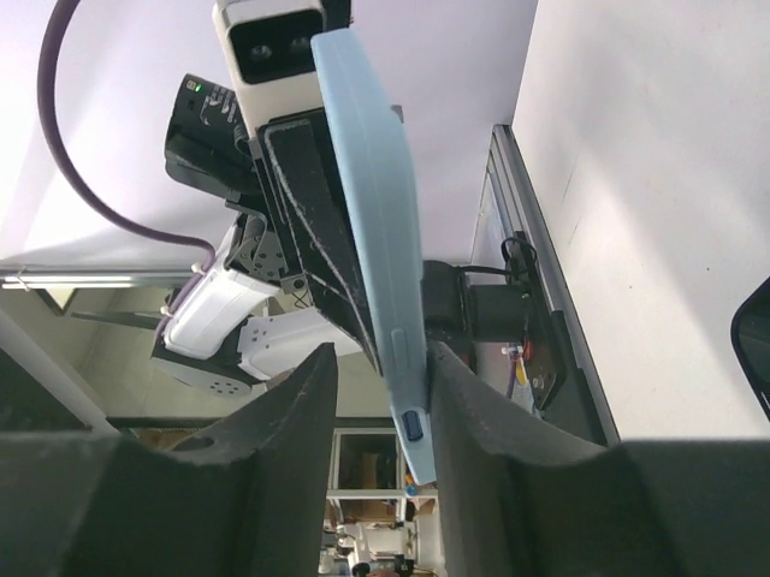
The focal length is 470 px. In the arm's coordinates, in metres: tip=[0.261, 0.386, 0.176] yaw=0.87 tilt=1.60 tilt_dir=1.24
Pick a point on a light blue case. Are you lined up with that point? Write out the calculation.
Light blue case: at (367, 131)
Where the gripper would land if lowered vertically: right of the image
Error right in the image ≈ 0.032 m, after correcting for the viewing angle (in raw pixels, the point is left of the landing spot)
Error up in the image ≈ -0.066 m
Image right, in the arm's axes = (cos(yaw), sin(yaw)) = (cos(0.87), sin(0.87)) = (0.645, 0.764)
Image up, in the arm's axes = (-sin(yaw), cos(yaw)) = (-0.764, 0.645)
Move = error right * image right + error up * image up = 0.032 * (0.645, 0.764) + (-0.066) * (-0.764, 0.645) = (0.071, -0.018) m
Goal = tip + move = (0.261, 0.386) + (0.071, -0.018) = (0.332, 0.368) m
Length of the move = sqrt(0.071^2 + (-0.018)^2) = 0.073 m
Lined up (within 0.02 m)? 0.073 >= 0.02, so no
